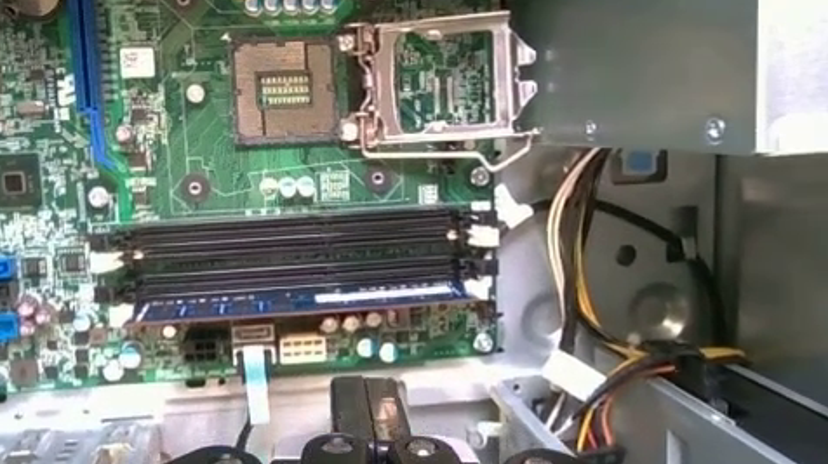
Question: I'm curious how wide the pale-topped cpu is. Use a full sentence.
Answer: I can't find the pale-topped cpu in this picture.

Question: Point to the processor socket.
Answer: (279,86)

